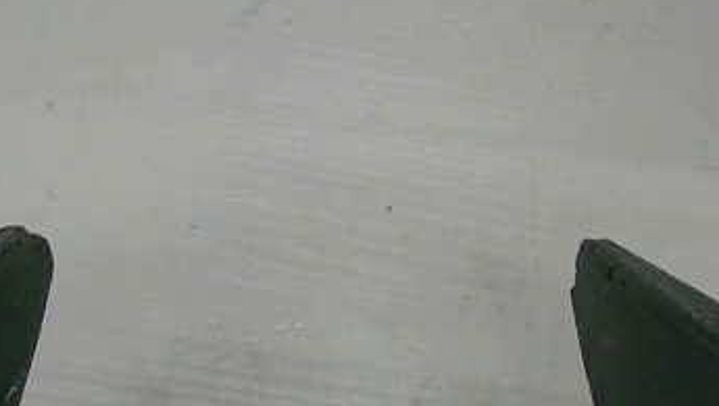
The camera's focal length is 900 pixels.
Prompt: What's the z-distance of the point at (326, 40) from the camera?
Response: 24.8 centimeters from the camera.

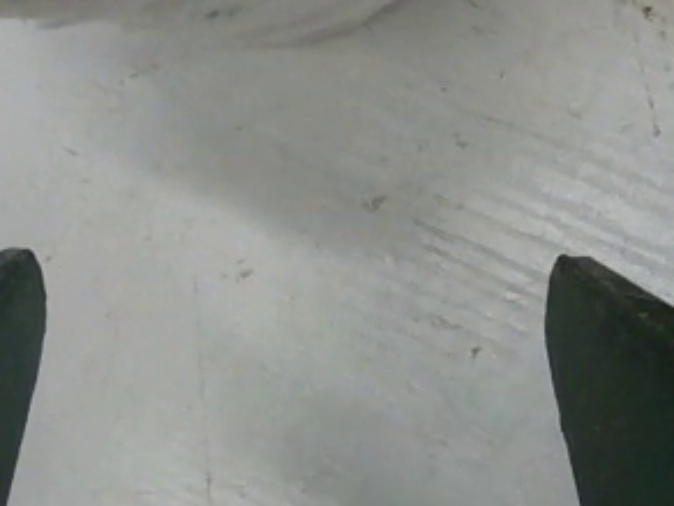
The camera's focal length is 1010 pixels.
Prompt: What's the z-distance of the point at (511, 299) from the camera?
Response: 20.8 centimeters from the camera.

